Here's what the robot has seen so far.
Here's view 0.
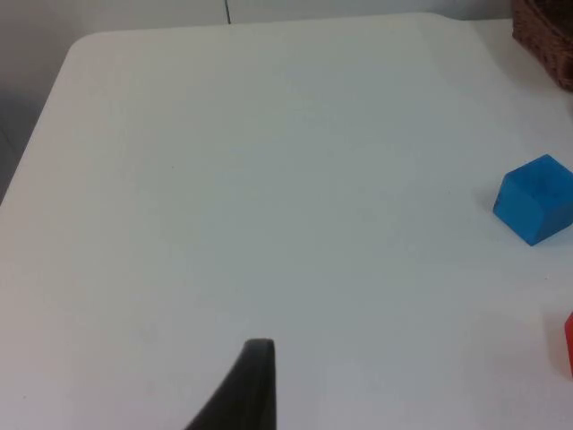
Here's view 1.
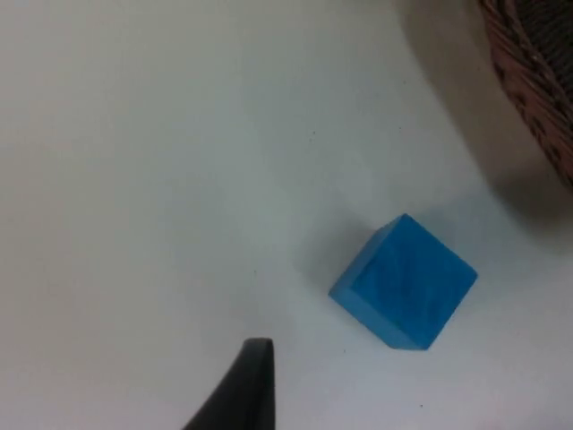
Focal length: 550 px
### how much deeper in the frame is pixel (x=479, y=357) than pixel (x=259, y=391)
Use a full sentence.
In this image, pixel (x=479, y=357) is behind pixel (x=259, y=391) by roughly 23.6 cm.

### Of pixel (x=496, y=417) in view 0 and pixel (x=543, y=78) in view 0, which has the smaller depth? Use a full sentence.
Of pixel (x=496, y=417) in view 0 and pixel (x=543, y=78) in view 0, nearest the camera position is pixel (x=496, y=417) in view 0.

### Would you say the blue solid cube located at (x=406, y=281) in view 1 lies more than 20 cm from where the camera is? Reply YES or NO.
YES.

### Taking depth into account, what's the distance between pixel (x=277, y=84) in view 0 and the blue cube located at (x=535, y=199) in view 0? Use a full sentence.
Taking depth into account, pixel (x=277, y=84) in view 0 and the blue cube located at (x=535, y=199) in view 0 are 33.7 cm apart.

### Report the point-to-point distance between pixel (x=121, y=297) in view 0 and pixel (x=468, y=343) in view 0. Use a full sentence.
Between pixel (x=121, y=297) in view 0 and pixel (x=468, y=343) in view 0, the distance is 29.2 cm.

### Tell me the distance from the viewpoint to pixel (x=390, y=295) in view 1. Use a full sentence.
Pixel (x=390, y=295) in view 1 sits 27.4 cm from the camera.

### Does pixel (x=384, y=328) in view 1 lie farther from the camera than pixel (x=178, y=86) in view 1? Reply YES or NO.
NO.

